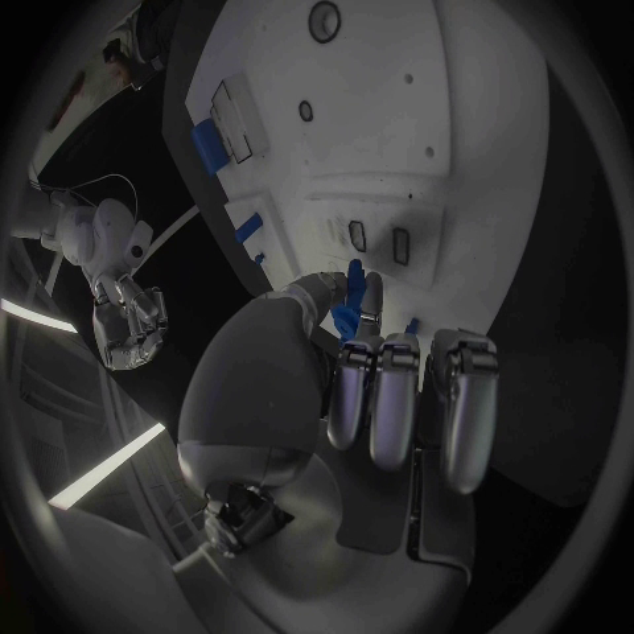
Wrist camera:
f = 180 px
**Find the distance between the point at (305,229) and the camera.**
It's 19 cm away.

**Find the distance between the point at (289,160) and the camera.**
It's 14 cm away.

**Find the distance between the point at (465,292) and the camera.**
It's 10 cm away.

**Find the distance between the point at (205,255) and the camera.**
It's 112 cm away.

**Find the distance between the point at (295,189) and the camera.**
It's 16 cm away.

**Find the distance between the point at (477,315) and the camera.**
It's 10 cm away.

